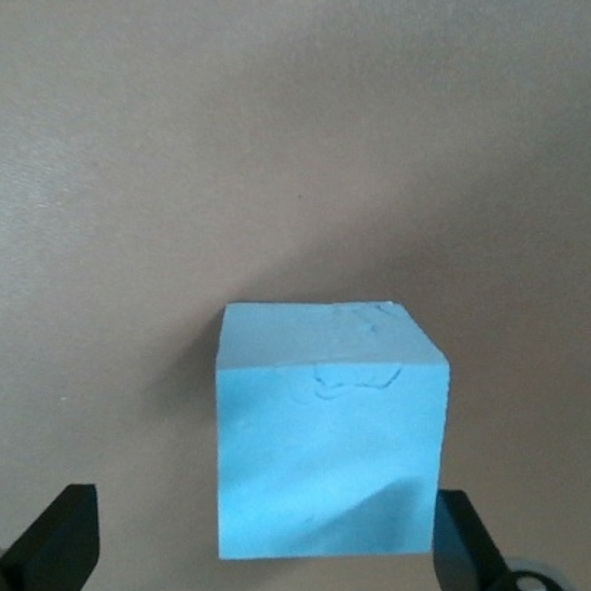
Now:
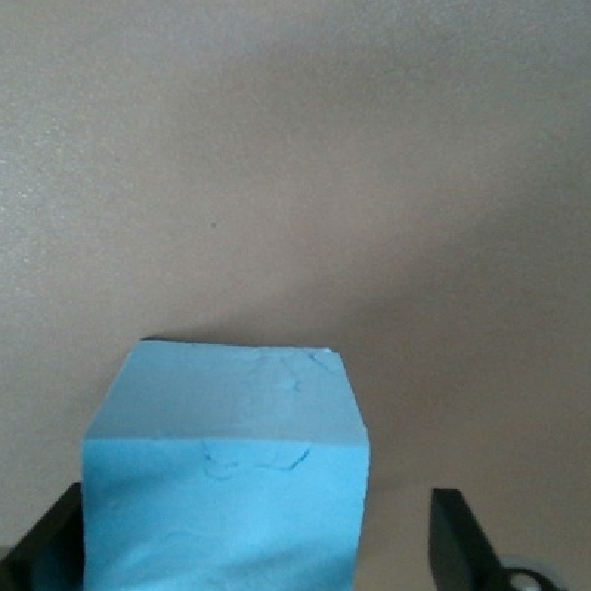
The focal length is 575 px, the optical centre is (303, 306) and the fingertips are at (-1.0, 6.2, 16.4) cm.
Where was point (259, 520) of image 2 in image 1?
[361, 432]
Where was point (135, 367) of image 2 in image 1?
[234, 322]
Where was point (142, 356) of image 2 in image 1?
[237, 314]
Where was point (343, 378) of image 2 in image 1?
[410, 321]
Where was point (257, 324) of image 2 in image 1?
[321, 290]
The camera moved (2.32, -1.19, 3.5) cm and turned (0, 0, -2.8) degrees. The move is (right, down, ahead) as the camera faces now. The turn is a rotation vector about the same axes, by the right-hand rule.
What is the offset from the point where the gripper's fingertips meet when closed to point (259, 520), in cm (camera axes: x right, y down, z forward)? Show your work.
In image 1: (361, 432)
Lens distortion: small
Without the rotation = (361, 432) rotated by (0, 0, 2.8) degrees = (355, 435)
Shift in x = 355 - 259 = 96 px
Pixels from centre = 355 - 303 = 52 px
Depth = (focal length · move right - pixels from centre · move ahead) / shift = (575 · 2.32 - 52 · 3.5) / 96 = (1334 - 182) / 96 = 1152 / 96 = 12.0 cm
Right of the camera = (x - centre x) · depth / focal length = (259 - 303) · 12.0 / 575 = -0.9 cm
Down from the camera = (y - centre y) · depth / focal length = (520 - 306) · 12.0 / 575 = 4.5 cm
Offset = (right, down, depth) - fingertips = (-0.9, 4.5, 12.0) - (-1.0, 6.2, 16.4) = (0.1, -1.7, -4.4) cm
Would the fingertips close on that exact spot? no
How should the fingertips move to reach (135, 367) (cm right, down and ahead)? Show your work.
In image 1: (234, 322)
Lens distortion: small
Without the rotation = (234, 322) rotated by (0, 0, 2.8) degrees = (233, 319)
Shift in x = 233 - 135 = 98 px
Pixels from centre = 233 - 303 = -70 px
Depth = (focal length · move right - pixels from centre · move ahead) / shift = (575 · 2.32 - (-70) · 3.5) / 98 = (1334 - (-245)) / 98 = 1579 / 98 = 16.1 cm
Right of the camera = (x - centre x) · depth / focal length = (135 - 303) · 16.1 / 575 = -4.7 cm
Down from the camera = (y - centre y) · depth / focal length = (367 - 306) · 16.1 / 575 = 1.7 cm
Offset = (right, down, depth) - fingertips = (-4.7, 1.7, 16.1) - (-1.0, 6.2, 16.4) = (-3.7, -4.5, -0.3) cm
Would the fingertips close on that exact spot? no
